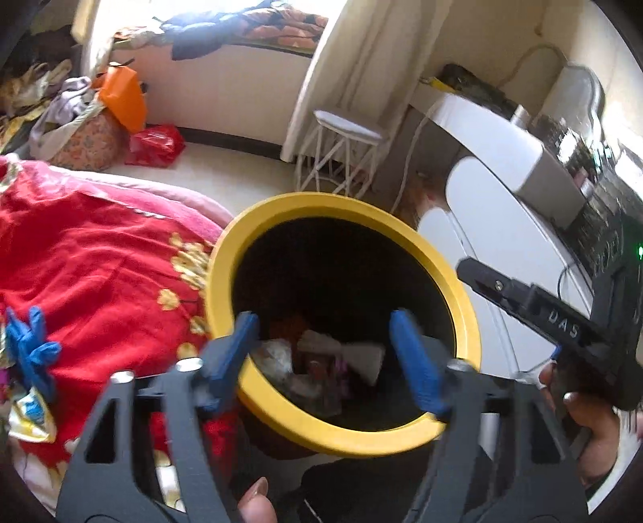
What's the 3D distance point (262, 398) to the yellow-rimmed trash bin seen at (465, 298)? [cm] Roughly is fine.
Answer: 24cm.
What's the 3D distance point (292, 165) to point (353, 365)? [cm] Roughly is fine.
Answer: 129cm.
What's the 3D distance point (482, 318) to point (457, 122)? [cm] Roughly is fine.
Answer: 62cm.
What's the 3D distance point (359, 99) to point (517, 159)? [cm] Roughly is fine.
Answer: 90cm.
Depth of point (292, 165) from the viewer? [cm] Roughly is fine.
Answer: 140cm.
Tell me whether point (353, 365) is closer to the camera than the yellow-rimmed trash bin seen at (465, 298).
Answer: No.
